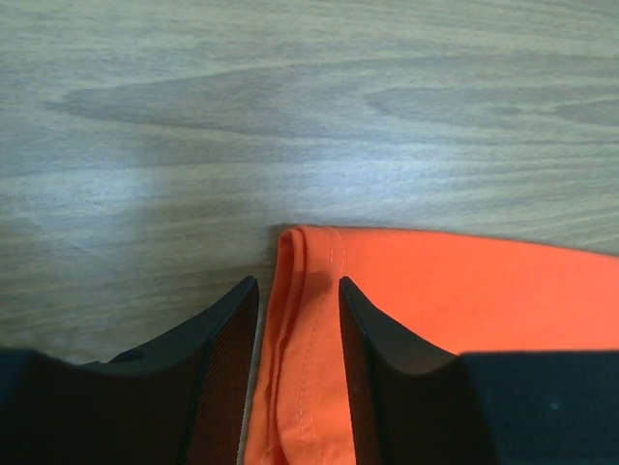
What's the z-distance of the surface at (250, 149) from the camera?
15.6 cm
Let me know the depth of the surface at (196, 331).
8.9 cm
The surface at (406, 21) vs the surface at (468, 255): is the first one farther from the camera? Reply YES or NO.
NO
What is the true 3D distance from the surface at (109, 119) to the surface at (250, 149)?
5.3 cm
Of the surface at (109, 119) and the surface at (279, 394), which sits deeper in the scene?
the surface at (279, 394)
